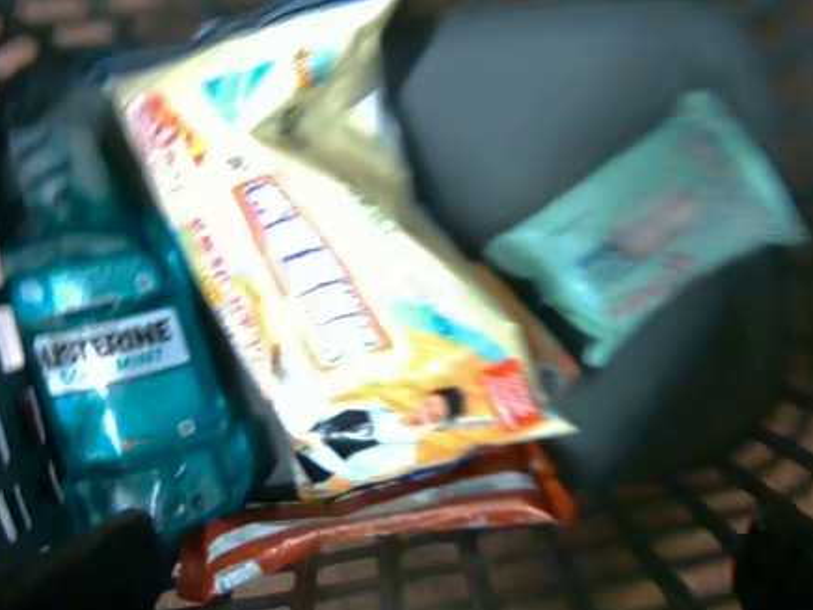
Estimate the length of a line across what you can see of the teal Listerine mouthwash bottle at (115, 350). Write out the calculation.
Actual span ~ 16.7 cm
Edges: (43, 146), (180, 531)
Span in pixels = sqrt((180 - 43)**2 + (531 - 146)**2) = 409 px
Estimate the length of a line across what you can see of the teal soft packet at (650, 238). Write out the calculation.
Actual span ~ 12.6 cm
Edges: (558, 309), (762, 154)
Span in pixels = sqrt((762 - 558)**2 + (309 - 154)**2) = 256 px
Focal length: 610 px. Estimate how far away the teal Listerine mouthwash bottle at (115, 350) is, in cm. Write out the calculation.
Depth = focal length * actual span / span in pixels = 610 * 16.7 / 409 = 24.9 cm
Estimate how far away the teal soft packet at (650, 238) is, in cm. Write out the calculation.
Depth = focal length * actual span / span in pixels = 610 * 12.6 / 256 = 30.0 cm
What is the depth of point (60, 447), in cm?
25.7
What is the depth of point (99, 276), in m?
0.238
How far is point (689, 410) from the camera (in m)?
0.319
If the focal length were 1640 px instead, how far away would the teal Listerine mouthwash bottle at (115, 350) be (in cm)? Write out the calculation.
Depth = focal length * actual span / span in pixels = 1640 * 16.7 / 409 = 67.0 cm
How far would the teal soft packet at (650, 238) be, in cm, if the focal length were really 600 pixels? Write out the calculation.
Depth = focal length * actual span / span in pixels = 600 * 12.6 / 256 = 29.5 cm
